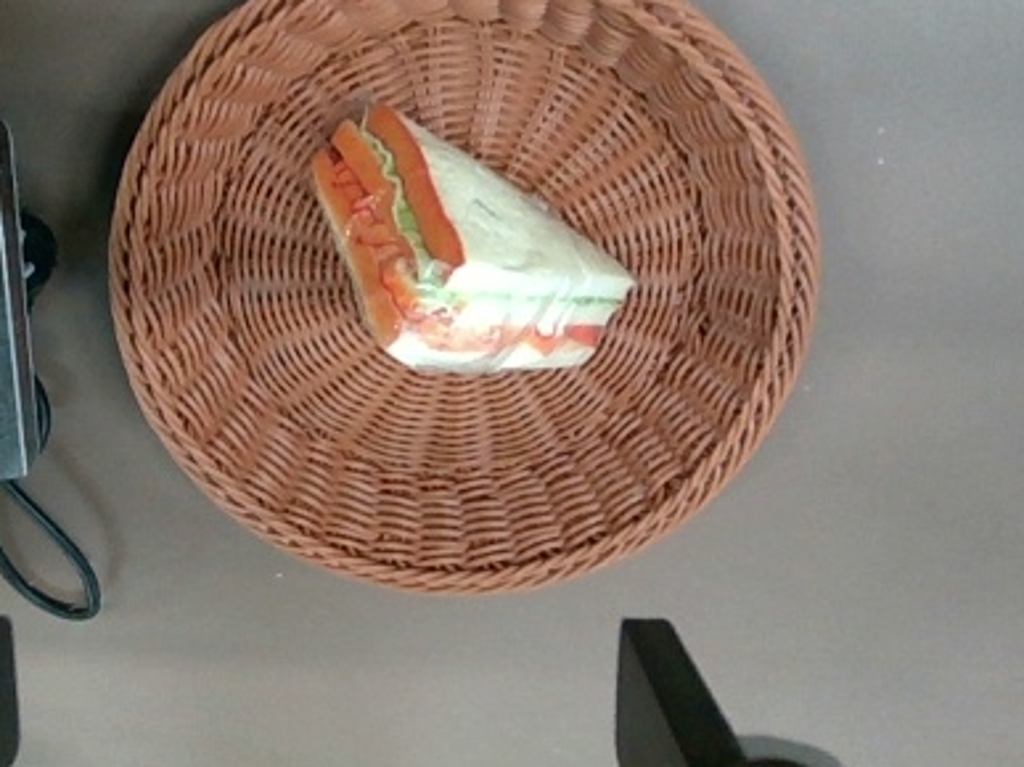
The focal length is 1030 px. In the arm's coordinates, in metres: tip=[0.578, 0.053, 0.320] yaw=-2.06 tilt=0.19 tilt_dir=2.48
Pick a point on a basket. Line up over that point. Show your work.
Basket: pixel (533, 51)
Spot straight below the gripper: (382, 238)
Offset right in the picture ≈ 0.061 m
Offset up in the picture ≈ 0.056 m
Picture right, in the arm's axes = (cos(yaw), sin(yaw)) = (cos(-2.06), sin(-2.06)) = (-0.470, -0.883)
Picture up, in the arm's axes = (-sin(yaw), cos(yaw)) = (0.883, -0.470)
Move = offset right × picture right + offset up × picture up = 0.061 × (-0.470, -0.883) + 0.056 × (0.883, -0.470) = (0.021, -0.080) m
New position = tip + move = (0.578, 0.053) + (0.021, -0.080) = (0.599, -0.027) m
Distance to move = √(0.021² + (-0.080)²) = 0.083 m
Lined up before moving (within 0.02 m)? 0.083 ≥ 0.02, so no
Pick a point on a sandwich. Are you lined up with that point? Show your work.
Sandwich: pixel (474, 279)
Spot straight below the gripper: (382, 238)
Offset right in the picture ≈ 0.032 m
Offset up in the picture ≈ -0.005 m
Picture right, in the arm's axes = (cos(yaw), sin(yaw)) = (cos(-2.06), sin(-2.06)) = (-0.470, -0.883)
Picture up, in the arm's axes = (-sin(yaw), cos(yaw)) = (0.883, -0.470)
Move = offset right × picture right + offset up × picture up = 0.032 × (-0.470, -0.883) + (-0.005) × (0.883, -0.470) = (-0.019, -0.026) m
New position = tip + move = (0.578, 0.053) + (-0.019, -0.026) = (0.559, 0.027) m
Distance to move = √((-0.019)² + (-0.026)²) = 0.032 m
Lined up (within 0.02 m)? 0.032 ≥ 0.02, so no
